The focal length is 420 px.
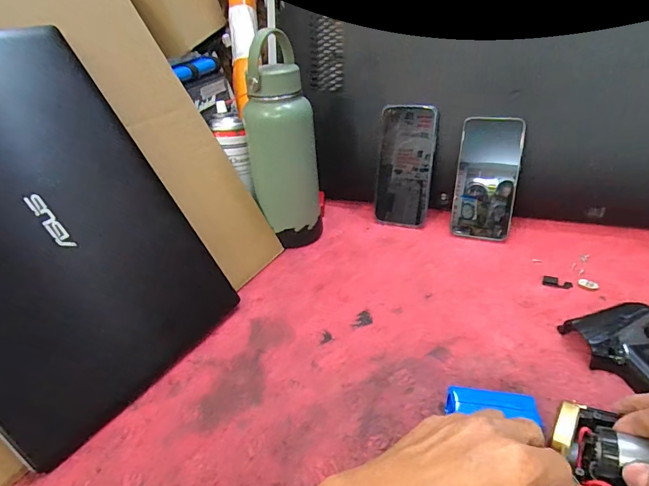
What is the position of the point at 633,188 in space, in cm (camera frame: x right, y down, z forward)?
(39.8, -7.0, 52.4)

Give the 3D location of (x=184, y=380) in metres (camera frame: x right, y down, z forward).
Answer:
(-0.130, 0.129, 0.394)

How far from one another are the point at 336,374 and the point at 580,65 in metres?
0.463

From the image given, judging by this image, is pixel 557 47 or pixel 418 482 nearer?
pixel 418 482

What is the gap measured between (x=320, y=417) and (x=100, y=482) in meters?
0.168

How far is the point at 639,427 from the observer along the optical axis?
0.869 ft

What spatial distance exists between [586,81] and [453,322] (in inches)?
13.58

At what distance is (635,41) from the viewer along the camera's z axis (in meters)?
0.464

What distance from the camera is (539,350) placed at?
15.31 inches

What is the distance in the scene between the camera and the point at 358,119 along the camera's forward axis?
0.647m

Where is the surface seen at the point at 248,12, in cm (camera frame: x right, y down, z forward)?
(-12.6, -38.4, 69.8)

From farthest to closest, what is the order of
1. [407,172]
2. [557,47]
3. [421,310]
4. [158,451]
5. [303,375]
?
[407,172] → [557,47] → [421,310] → [303,375] → [158,451]

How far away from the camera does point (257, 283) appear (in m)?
0.527

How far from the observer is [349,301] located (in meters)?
0.473

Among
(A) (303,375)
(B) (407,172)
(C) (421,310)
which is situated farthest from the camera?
(B) (407,172)

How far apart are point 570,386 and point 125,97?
20.28 inches

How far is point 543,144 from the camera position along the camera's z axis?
0.546m

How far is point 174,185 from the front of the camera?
0.463m

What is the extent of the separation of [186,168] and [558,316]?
1.432 feet

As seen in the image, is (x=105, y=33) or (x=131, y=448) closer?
(x=131, y=448)

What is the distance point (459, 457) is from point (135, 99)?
45.7 centimetres

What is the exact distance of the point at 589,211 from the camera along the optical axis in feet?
1.819

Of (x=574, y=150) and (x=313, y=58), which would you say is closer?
(x=574, y=150)
